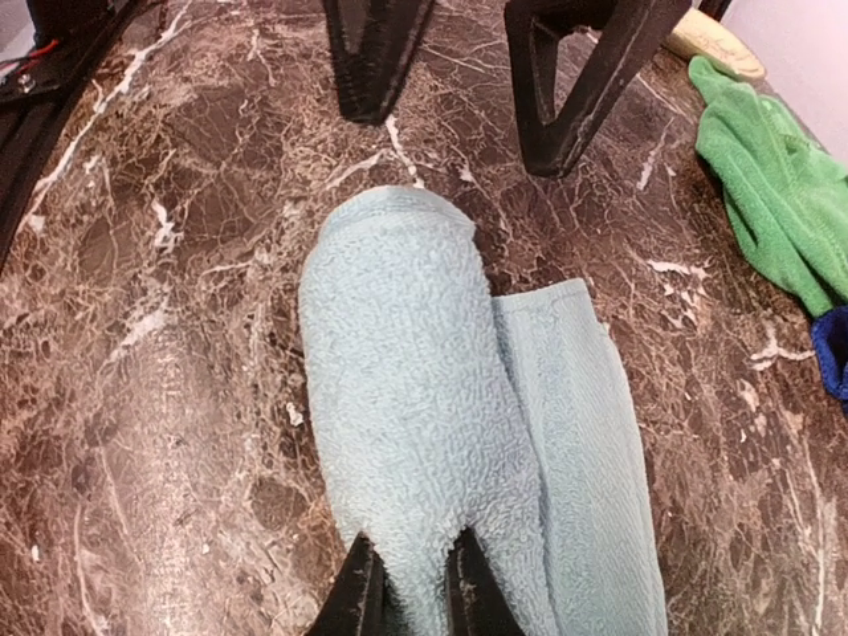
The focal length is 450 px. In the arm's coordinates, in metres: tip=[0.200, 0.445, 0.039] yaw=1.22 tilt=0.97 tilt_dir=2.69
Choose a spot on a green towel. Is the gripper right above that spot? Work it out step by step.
Green towel: pixel (785, 184)
Going straight down, the gripper lands at: (396, 550)
Gap right in the image ≈ 0.223 m
Gap up in the image ≈ 0.166 m
Image right, in the arm's axes = (cos(yaw), sin(yaw)) = (cos(1.22), sin(1.22)) = (0.344, 0.939)
Image up, in the arm's axes = (-sin(yaw), cos(yaw)) = (-0.939, 0.344)
Move = gap right · image right + gap up · image up = 0.223 · (0.344, 0.939) + 0.166 · (-0.939, 0.344) = (-0.079, 0.267) m
Goal = tip + move = (0.200, 0.445) + (-0.079, 0.267) = (0.121, 0.712) m
Length of the move = √((-0.079)² + 0.267²) = 0.278 m
Lined up (within 0.02 m)? 0.278 ≥ 0.02, so no
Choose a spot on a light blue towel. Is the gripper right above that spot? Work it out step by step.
Light blue towel: pixel (472, 410)
Going straight down, the gripper lands at: (396, 550)
Gap right in the image ≈ 0.010 m
Gap up in the image ≈ 0.029 m
Image right, in the arm's axes = (cos(yaw), sin(yaw)) = (cos(1.22), sin(1.22)) = (0.344, 0.939)
Image up, in the arm's axes = (-sin(yaw), cos(yaw)) = (-0.939, 0.344)
Move = gap right · image right + gap up · image up = 0.010 · (0.344, 0.939) + 0.029 · (-0.939, 0.344) = (-0.024, 0.019) m
Goal = tip + move = (0.200, 0.445) + (-0.024, 0.019) = (0.176, 0.464) m
Length of the move = √((-0.024)² + 0.019²) = 0.031 m
Lined up (within 0.02 m)? 0.031 ≥ 0.02, so no
